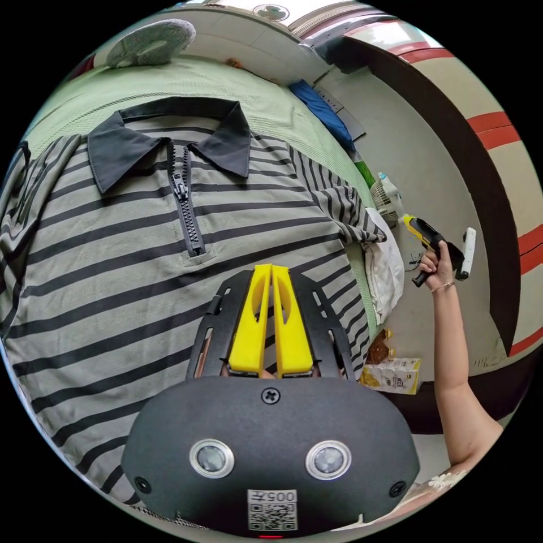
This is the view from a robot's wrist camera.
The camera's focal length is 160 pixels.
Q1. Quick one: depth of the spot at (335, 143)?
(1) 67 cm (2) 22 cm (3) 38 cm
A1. 1

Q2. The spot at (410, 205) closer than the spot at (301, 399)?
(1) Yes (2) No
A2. 2

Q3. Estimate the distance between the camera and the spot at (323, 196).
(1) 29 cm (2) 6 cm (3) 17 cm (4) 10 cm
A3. 1

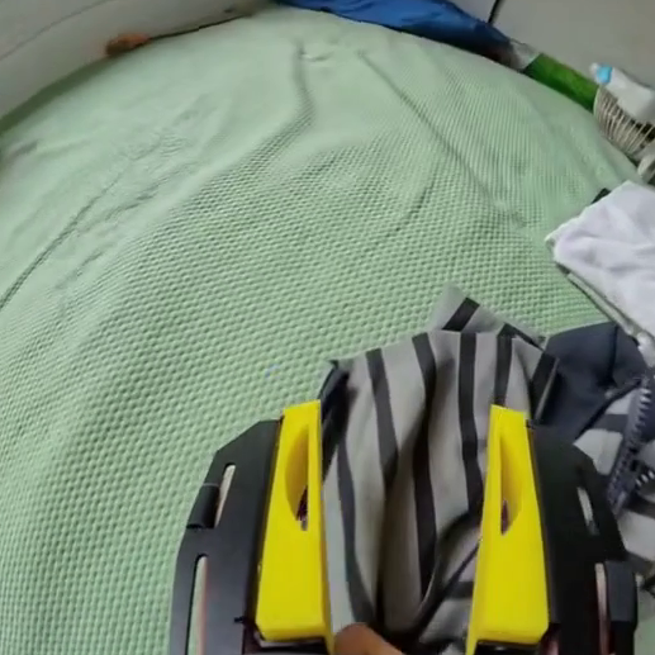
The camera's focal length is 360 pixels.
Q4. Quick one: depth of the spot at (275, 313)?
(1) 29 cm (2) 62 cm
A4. 1

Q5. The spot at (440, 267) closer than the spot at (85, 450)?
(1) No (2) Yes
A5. 1

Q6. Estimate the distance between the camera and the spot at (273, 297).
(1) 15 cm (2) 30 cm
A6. 2

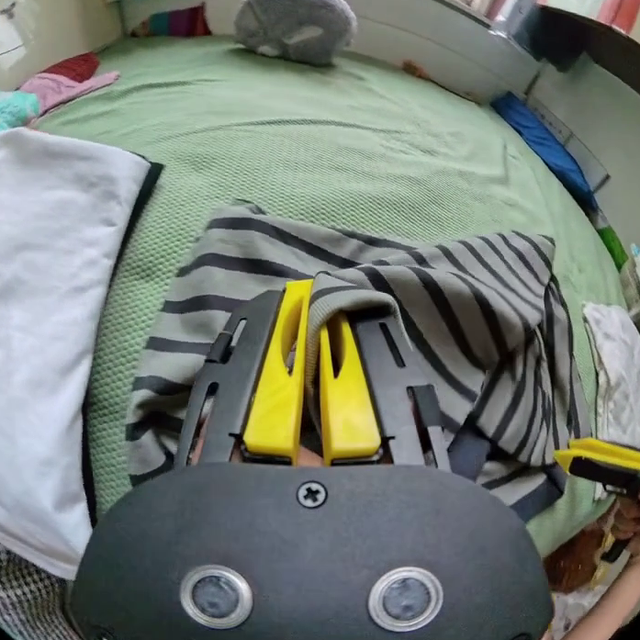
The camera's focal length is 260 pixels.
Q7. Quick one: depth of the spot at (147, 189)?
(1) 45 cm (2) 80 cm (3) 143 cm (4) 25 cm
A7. 4

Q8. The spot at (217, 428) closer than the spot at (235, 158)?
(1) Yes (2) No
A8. 1

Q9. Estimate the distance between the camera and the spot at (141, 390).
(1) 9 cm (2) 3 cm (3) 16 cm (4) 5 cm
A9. 3

